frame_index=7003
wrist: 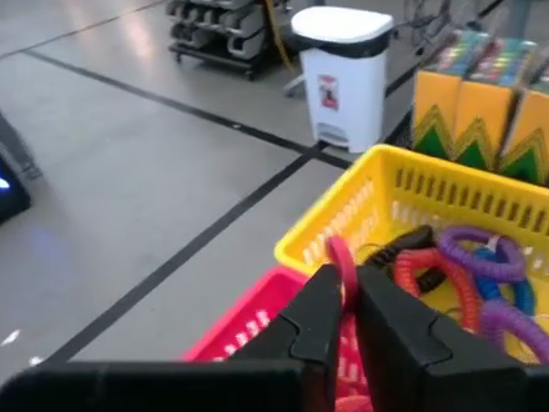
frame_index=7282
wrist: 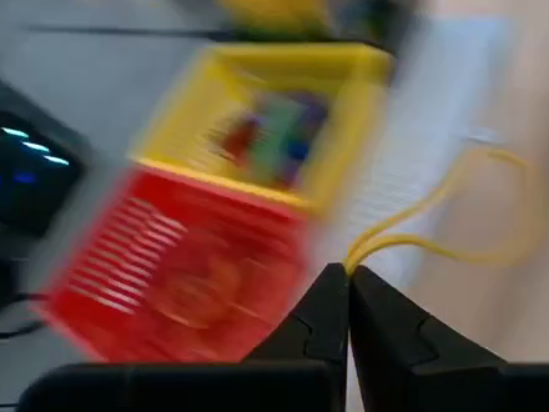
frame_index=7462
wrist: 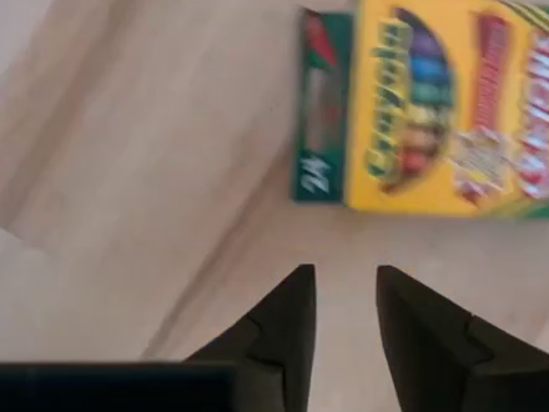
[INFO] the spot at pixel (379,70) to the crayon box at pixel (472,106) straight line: 0.03 meters
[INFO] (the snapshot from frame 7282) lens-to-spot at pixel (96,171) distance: 2.33 meters
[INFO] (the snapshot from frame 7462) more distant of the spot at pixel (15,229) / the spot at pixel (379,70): the spot at pixel (15,229)
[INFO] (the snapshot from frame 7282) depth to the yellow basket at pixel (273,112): 0.30 meters
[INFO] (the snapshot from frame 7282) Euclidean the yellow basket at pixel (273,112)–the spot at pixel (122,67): 2.86 meters
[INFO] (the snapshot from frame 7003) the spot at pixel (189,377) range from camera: 0.04 meters
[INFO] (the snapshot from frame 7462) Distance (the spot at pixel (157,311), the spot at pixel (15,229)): 0.06 meters
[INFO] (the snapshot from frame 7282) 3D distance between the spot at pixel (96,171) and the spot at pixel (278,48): 2.27 meters
